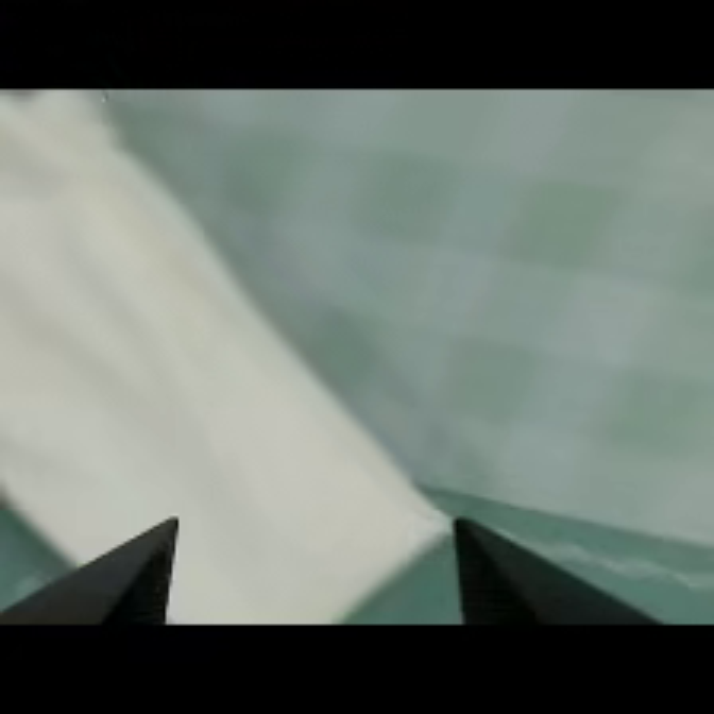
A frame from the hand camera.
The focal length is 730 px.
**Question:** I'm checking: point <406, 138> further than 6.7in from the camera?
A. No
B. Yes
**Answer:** B.

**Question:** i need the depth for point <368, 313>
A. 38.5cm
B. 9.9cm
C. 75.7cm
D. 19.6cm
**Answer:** A.

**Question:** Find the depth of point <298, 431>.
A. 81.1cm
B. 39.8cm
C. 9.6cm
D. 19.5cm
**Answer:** B.

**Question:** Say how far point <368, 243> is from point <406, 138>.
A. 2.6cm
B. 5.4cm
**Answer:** B.

